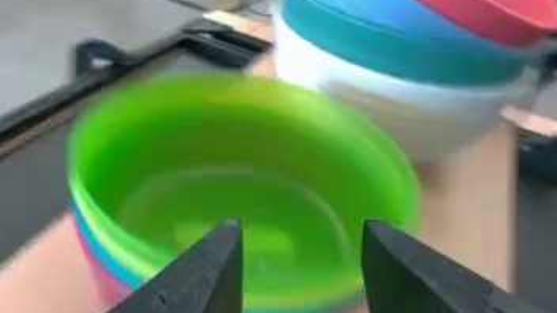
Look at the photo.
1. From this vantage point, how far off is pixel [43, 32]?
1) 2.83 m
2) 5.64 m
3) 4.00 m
1
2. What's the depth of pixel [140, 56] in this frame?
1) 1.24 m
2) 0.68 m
2
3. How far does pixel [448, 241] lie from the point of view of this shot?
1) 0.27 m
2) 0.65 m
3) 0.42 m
1
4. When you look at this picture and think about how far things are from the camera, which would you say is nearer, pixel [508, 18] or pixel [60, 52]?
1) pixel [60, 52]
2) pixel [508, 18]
2
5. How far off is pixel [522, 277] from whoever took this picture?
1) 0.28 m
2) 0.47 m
2
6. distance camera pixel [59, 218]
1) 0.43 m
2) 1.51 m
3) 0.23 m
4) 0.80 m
1
